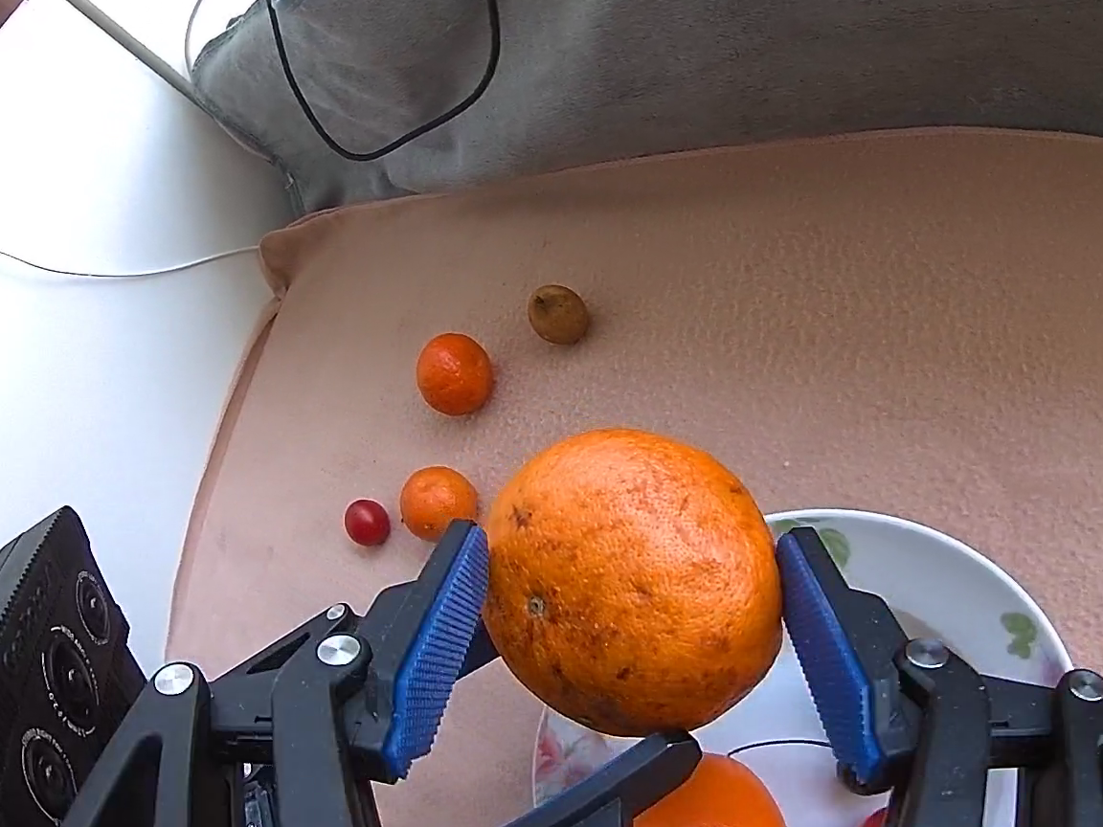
<question>Moving the floral white plate @ (947, 592) so it sits at the smooth orange @ (453, 371): farther from the camera, or closer to the camera?</question>
<answer>farther</answer>
<question>If the floral white plate @ (947, 592) stays put, which way does the speckled large orange @ (633, 578) go to reach it, right or left?</question>
<answer>right</answer>
<question>In the camera view, which way is the smooth orange @ (453, 371) from the speckled large orange @ (633, 578): left or right?</question>
<answer>left</answer>
<question>Would you say the smooth orange @ (453, 371) is wider than 17 mm?</question>
<answer>yes</answer>
<question>Look at the speckled large orange @ (633, 578): is the red tomato @ (368, 523) to its left or its right in the photo?</question>
<answer>left</answer>
<question>To get to the smooth orange @ (453, 371), which way along the depth axis does the speckled large orange @ (633, 578) move, closer to the camera or farther from it?</question>
<answer>farther</answer>
